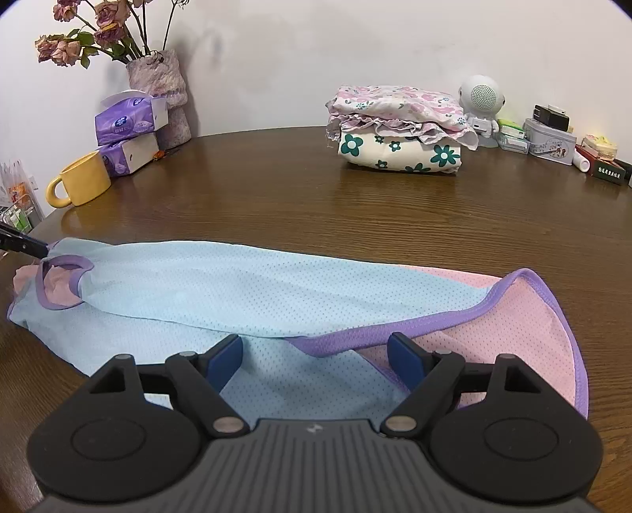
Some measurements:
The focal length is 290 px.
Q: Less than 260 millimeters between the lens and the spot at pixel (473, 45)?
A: no
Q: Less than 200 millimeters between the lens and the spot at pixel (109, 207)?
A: no
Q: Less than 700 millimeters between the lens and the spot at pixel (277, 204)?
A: yes
